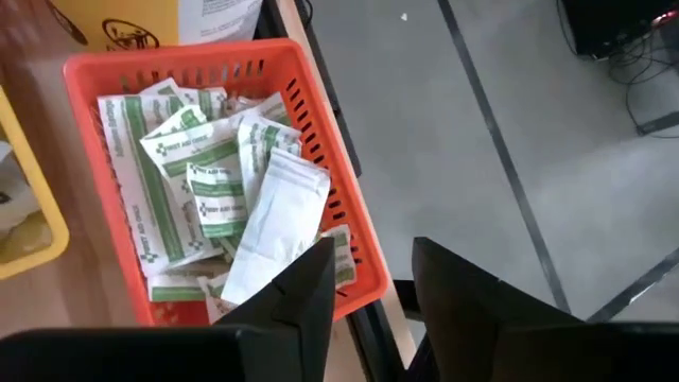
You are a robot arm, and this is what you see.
**Question:** For this image, determine the depth of the plain white sachet at x=278, y=212. Report lengths in m. Just the number.
**Answer:** 0.167

**Question:** Camera-to-point x=364, y=132 range? Report lengths in m. Just the number.
**Answer:** 1.302

**Question:** Camera-to-point x=271, y=46 range? Report lengths in m. Just the number.
**Answer:** 0.189

**Question:** Point x=271, y=46 and the plain white sachet at x=278, y=212: distance? Report lengths in m. Just the number.
**Answer:** 0.093

**Question:** distance from camera to point x=569, y=272? Report lengths in m. Just the number.
**Answer:** 1.594

**Question:** So how far is point x=569, y=272 from point x=503, y=64? Report lengths in m. Just the number.
**Answer:** 1.073

**Question:** the camera and point x=323, y=283 less than 0.05 metres apart? (Y/N)
**Answer:** N

